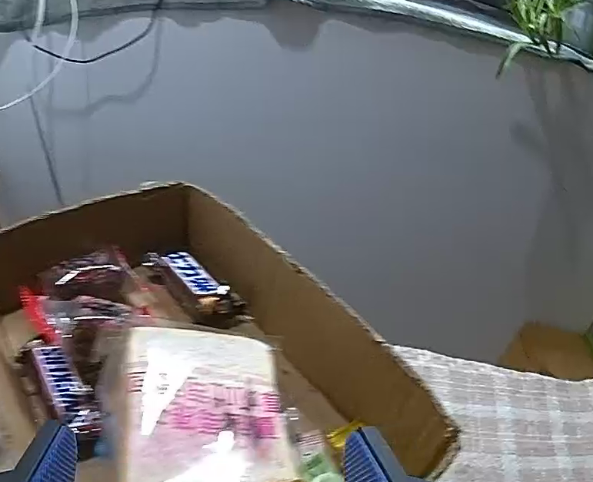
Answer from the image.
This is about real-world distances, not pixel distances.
Determine the distance from the point at (565, 296) to the point at (126, 466). No need to be exact. Answer: The distance of the point at (565, 296) from the point at (126, 466) is about 31 inches.
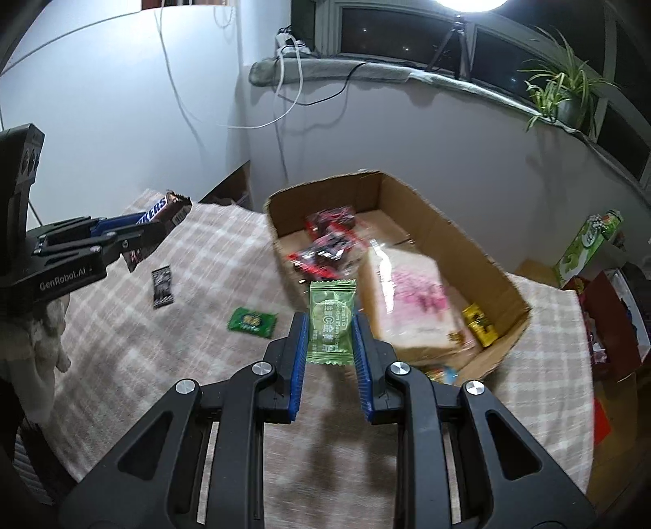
Determine the distance from the point at (354, 456) to the point at (344, 151). No need to be exact. Answer: The distance of the point at (354, 456) from the point at (344, 151) is about 26 inches.
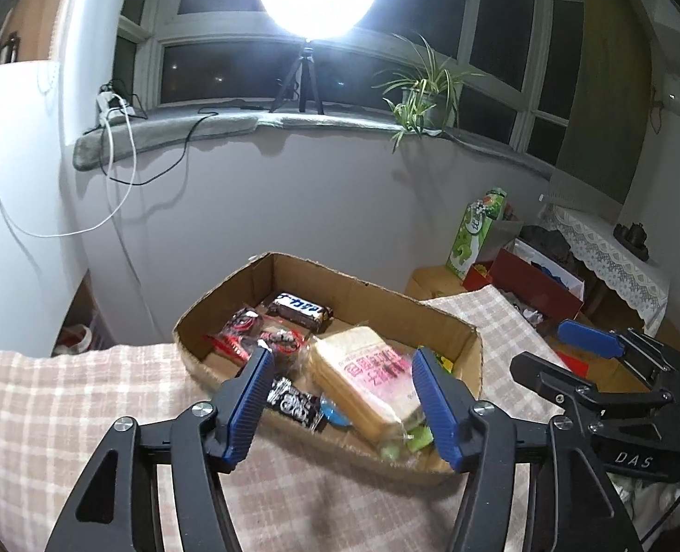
Determine the distance from the point at (566, 226) to the point at (285, 247). No need to be exact. Answer: The distance of the point at (566, 226) from the point at (285, 247) is about 44 inches.
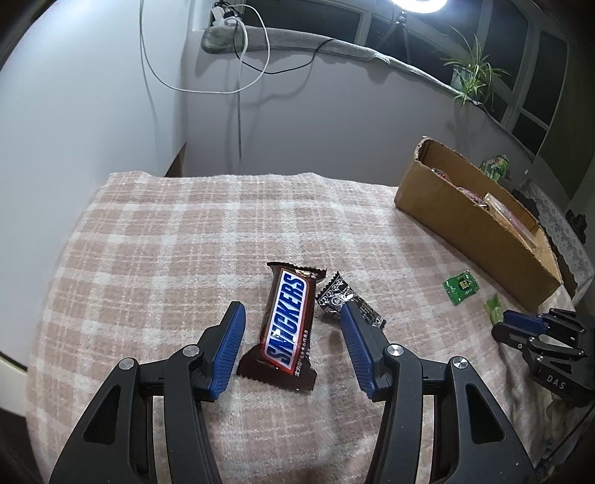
Determine the distance from the point at (450, 172) to the point at (411, 170). No need to be exact. Answer: The distance of the point at (450, 172) from the point at (411, 170) is about 7 inches.
